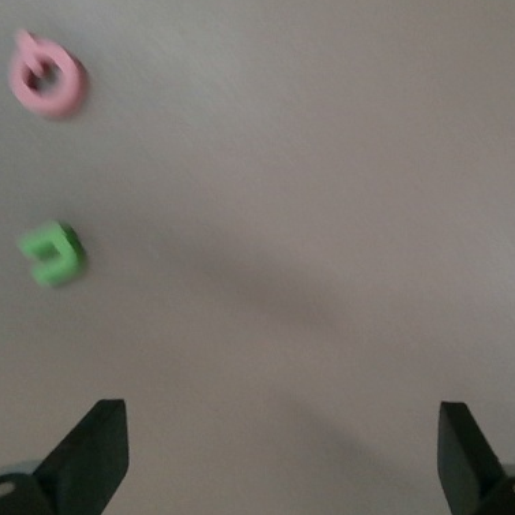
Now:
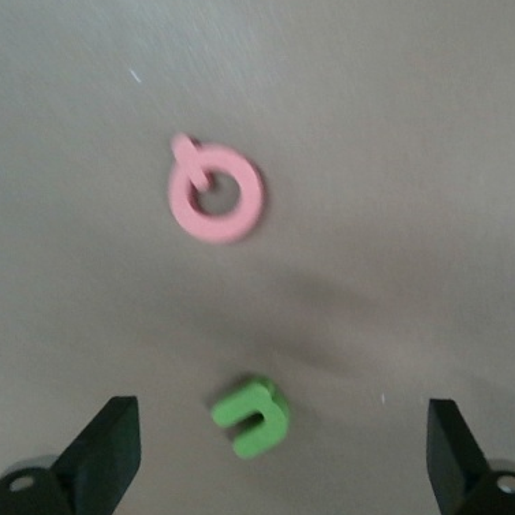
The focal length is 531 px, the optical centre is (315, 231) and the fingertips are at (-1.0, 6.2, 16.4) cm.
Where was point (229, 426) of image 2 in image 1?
[29, 253]
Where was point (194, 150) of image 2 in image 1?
[32, 43]
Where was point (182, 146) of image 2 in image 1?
[22, 38]
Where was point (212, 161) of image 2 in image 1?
[44, 52]
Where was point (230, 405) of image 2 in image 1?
[32, 236]
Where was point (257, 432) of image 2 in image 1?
[49, 260]
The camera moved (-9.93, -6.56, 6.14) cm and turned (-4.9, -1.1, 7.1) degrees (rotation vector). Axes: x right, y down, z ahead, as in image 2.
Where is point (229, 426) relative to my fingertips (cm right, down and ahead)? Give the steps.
Match in image 1: (29, 253)
Lens distortion: small
Corrected for the turn = (29, 253) rotated by (4.9, 1.1, -7.1) degrees = (45, 242)
Shift in x = 45 - 229 = -184 px
Pixels from centre = 45 - 315 = -270 px
Depth = (focal length * move right - pixels from centre * move ahead) / shift = (531 * (-9.93) - (-270) * 6.14) / (-184) = (-5272.83 - (-1657.8)) / (-184) = -3615.03 / (-184) = 19.6 cm
Right of the camera = (x - centre x) * depth / focal length = (229 - 315) * 19.6 / 531 = -3.2 cm
Down from the camera = (y - centre y) * depth / focal length = (426 - 231) * 19.6 / 531 = 7.2 cm
From the fingertips = (right, down, depth) - fingertips = (-3.2, 7.2, 19.6) - (-1.0, 6.2, 16.4) = (-2.2, 1.0, 3.2) cm
Between the fingers? no
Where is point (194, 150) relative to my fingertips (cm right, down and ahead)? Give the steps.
Match in image 1: (32, 43)
Lens distortion: small
Corrected for the turn = (32, 43) rotated by (4.9, 1.1, -7.1) degrees = (12, 30)
Shift in x = 12 - 194 = -182 px
Pixels from centre = 12 - 315 = -303 px
Depth = (focal length * move right - pixels from centre * move ahead) / shift = (531 * (-9.93) - (-303) * 6.14) / (-182) = (-5272.83 - (-1860.42)) / (-182) = -3412.41 / (-182) = 18.7 cm
Right of the camera = (x - centre x) * depth / focal length = (194 - 315) * 18.7 / 531 = -4.3 cm
Down from the camera = (y - centre y) * depth / focal length = (150 - 231) * 18.7 / 531 = -2.9 cm
From the fingertips = (right, down, depth) - fingertips = (-4.3, -2.9, 18.7) - (-1.0, 6.2, 16.4) = (-3.3, -9.1, 2.3) cm
Between the fingers? no
